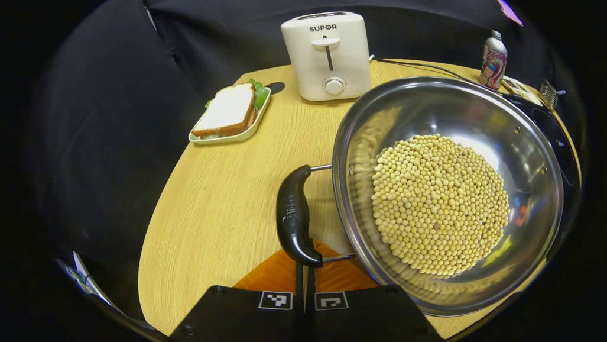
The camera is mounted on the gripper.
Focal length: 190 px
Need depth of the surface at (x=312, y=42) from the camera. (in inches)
Maybe 7.2 in.
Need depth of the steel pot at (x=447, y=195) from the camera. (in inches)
Maybe 5.7 in.
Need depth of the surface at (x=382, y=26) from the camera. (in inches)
Maybe 13.2 in.
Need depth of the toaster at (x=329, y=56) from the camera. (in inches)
Maybe 8.0 in.
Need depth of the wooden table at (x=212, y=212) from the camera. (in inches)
Maybe 8.2 in.
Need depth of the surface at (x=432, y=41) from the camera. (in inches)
Maybe 12.9 in.
